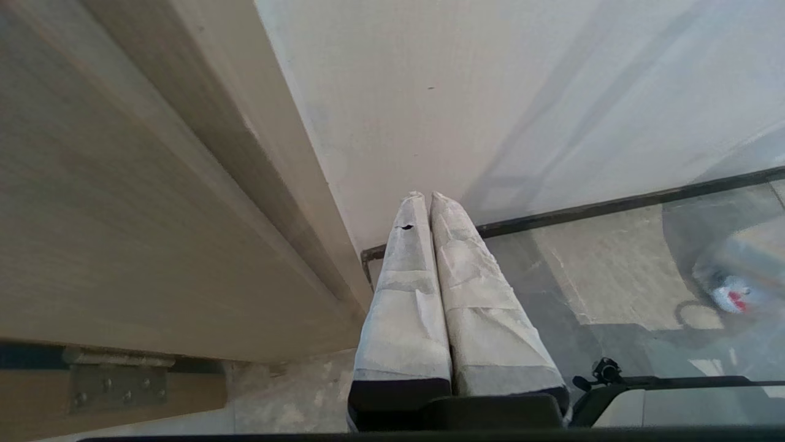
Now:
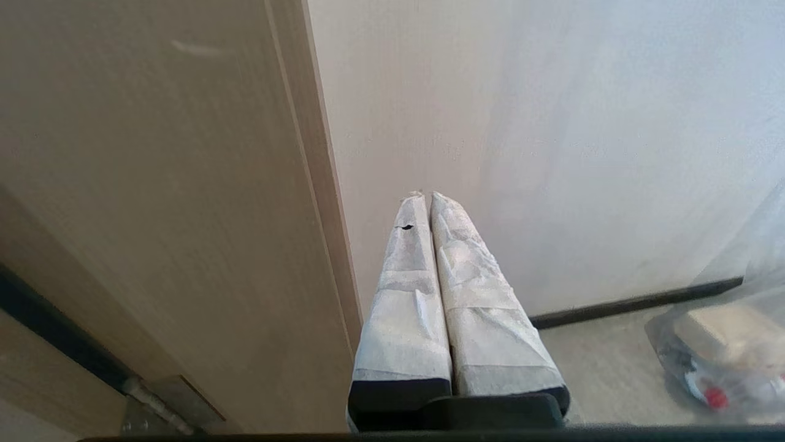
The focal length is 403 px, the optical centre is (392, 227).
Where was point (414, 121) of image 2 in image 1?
out of view
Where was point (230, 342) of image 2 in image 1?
[176, 324]
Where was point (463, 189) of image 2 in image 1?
[492, 83]
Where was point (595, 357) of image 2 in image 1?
[611, 254]
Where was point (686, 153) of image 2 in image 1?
out of view
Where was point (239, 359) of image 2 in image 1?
[196, 331]
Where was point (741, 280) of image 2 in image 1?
out of view
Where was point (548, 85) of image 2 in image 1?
out of view
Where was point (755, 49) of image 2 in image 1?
out of view
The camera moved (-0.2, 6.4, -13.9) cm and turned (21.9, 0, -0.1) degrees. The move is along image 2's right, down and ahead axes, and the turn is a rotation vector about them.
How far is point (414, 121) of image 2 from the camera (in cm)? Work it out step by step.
In image 1: out of view, so can't triangulate
Depth ≈ 43.2 cm
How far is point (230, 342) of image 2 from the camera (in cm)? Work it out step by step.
In image 1: (176, 324)
Lens distortion: small
With the camera's turn undone = (176, 324) rotated by (-21.9, 0, 0.1) degrees = (134, 513)
Disparity in y = 513 − 342 = 171 px
Pixels from centre = 513 − 227 = 286 px
Depth = (focal length × move down − pixels from centre × move ahead) ÷ disparity = (403 × 6.4 − 286 × (-13.9)) ÷ 171 = (2579.2 − (-3975.4)) ÷ 171 = 6554.6 ÷ 171 = 38.3 cm
